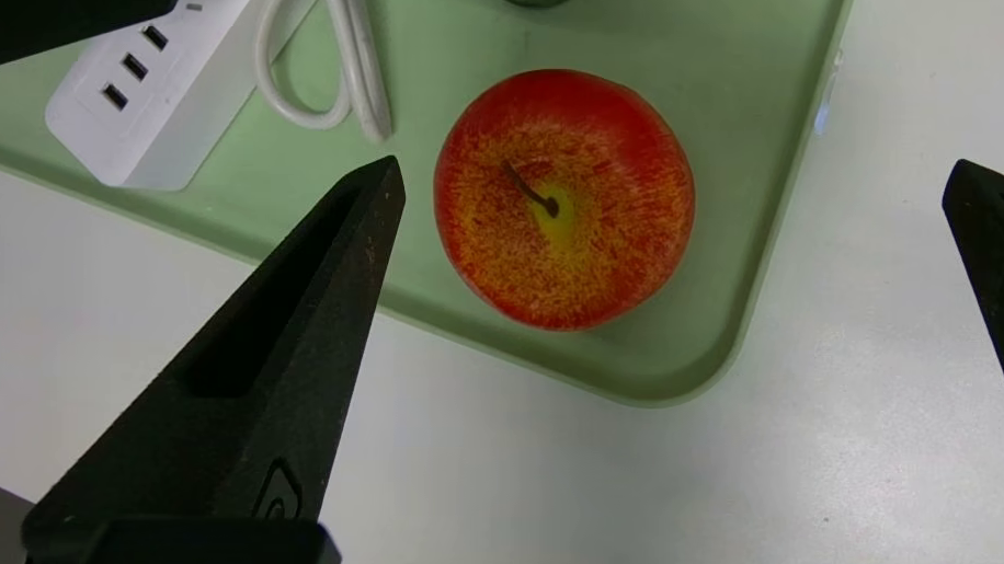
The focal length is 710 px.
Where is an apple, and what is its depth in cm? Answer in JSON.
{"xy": [562, 175], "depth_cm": 19.6}
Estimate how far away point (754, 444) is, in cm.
25.4
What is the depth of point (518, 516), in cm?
27.1
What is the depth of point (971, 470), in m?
0.24
